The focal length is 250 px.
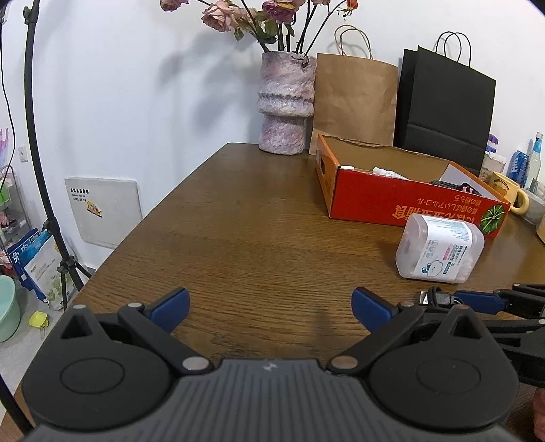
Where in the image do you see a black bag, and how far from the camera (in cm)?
(443, 109), 46.0 cm

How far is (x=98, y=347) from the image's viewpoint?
0.056 m

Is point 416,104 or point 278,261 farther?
point 416,104

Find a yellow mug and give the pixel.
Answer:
(508, 196)

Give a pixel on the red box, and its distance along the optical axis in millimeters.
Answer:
(402,201), 305 millimeters

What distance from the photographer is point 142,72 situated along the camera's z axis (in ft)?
1.980

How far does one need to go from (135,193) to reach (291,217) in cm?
72.2

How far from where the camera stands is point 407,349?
0.061 m

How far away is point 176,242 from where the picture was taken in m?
0.266

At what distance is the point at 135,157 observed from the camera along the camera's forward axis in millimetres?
758

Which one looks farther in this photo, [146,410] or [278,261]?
[278,261]

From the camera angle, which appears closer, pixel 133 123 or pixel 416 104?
pixel 416 104

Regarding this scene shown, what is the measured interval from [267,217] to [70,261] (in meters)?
0.641

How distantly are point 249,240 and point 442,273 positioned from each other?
21.3cm

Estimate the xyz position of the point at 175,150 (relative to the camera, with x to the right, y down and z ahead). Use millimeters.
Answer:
(-299, -239, 729)

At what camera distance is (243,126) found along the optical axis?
67.2 centimetres

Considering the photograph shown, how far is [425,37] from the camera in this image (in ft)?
1.478

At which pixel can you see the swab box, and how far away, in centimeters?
[439,248], 20.3 centimeters

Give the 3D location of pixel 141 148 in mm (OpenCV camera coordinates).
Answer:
(-428, -260, 738)

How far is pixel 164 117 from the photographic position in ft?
2.221

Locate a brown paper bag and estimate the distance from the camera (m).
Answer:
(354, 99), 0.534 m

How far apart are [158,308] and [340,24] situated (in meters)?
0.717
